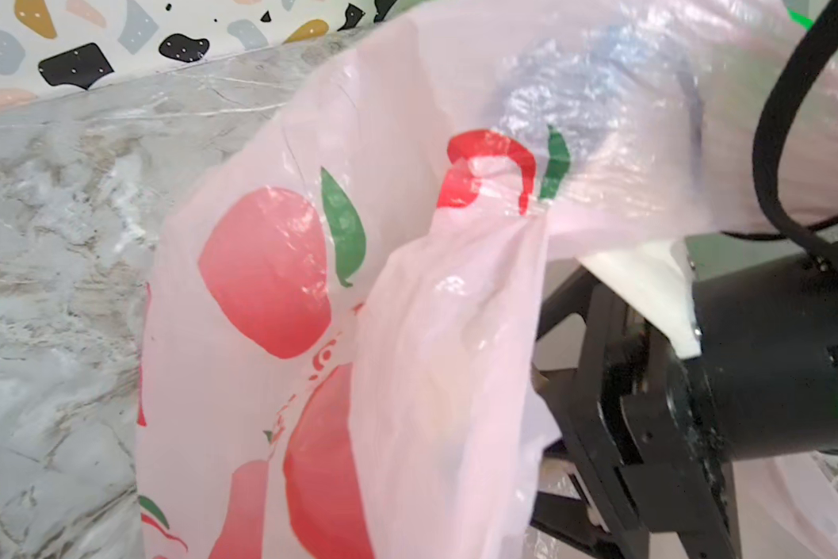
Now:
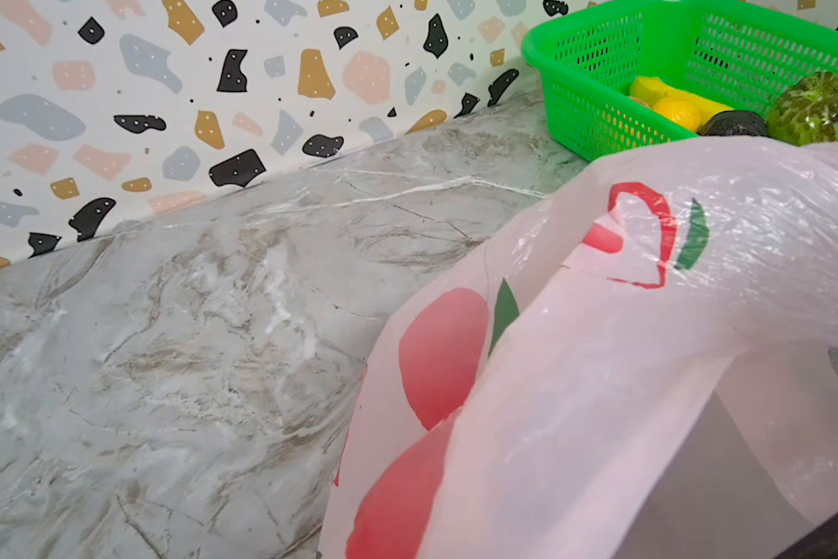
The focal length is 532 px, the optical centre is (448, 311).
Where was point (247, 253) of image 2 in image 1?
[90, 162]
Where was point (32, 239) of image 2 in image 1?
out of view
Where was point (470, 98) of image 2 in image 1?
[354, 10]
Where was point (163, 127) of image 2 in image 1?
out of view
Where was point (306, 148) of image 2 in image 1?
[163, 49]
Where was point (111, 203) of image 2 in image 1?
out of view
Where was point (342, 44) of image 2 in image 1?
out of view
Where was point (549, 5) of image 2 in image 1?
out of view
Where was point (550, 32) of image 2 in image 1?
out of view
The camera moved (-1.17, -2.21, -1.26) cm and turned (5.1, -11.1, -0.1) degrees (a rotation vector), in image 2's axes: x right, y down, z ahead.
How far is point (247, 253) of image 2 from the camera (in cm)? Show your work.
In image 1: (90, 162)
Lens distortion: small, but non-square pixels can throw off triangulation
Depth ~ 50.1 cm
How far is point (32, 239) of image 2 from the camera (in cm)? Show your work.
In image 1: out of view, so can't triangulate
Depth ~ 53.0 cm
